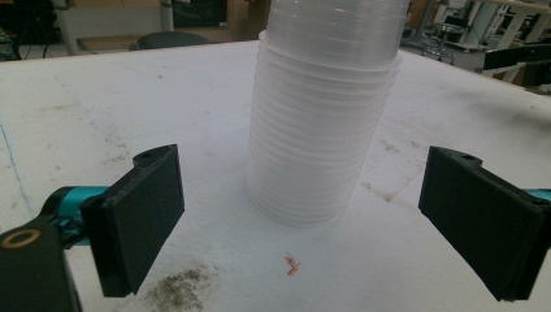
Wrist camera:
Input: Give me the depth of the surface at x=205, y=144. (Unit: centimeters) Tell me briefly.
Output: The camera sees the surface at x=205, y=144 at a depth of 21.7 centimeters.
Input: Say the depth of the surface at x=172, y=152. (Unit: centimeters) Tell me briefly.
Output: Relative to the camera, the surface at x=172, y=152 sits at a depth of 9.1 centimeters.
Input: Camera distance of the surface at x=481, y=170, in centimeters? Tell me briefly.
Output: The surface at x=481, y=170 sits 8.0 centimeters from the camera.
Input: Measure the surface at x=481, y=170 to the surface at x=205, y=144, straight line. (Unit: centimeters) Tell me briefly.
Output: The surface at x=481, y=170 and the surface at x=205, y=144 sit about 17.8 centimeters from each other.
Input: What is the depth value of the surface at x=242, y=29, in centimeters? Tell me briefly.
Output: Along the camera's viewing axis, the surface at x=242, y=29 is 264.0 centimeters out.
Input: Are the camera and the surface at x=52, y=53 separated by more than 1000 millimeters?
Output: yes
